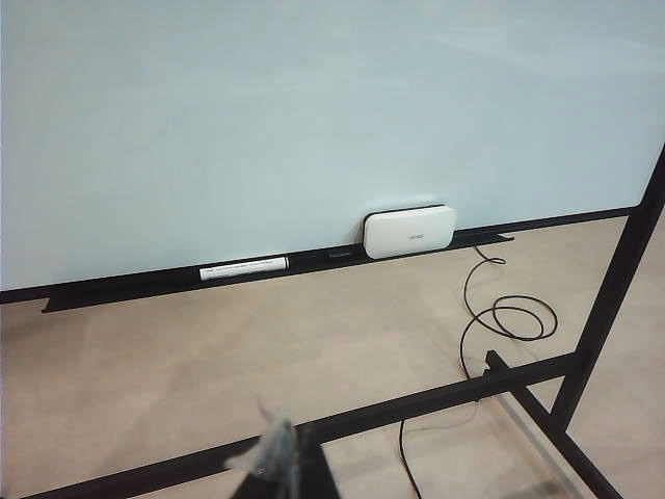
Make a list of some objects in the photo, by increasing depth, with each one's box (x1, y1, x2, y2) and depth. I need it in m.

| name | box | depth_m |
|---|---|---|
| whiteboard | [1, 0, 665, 290] | 0.477 |
| white marker | [200, 257, 289, 281] | 0.593 |

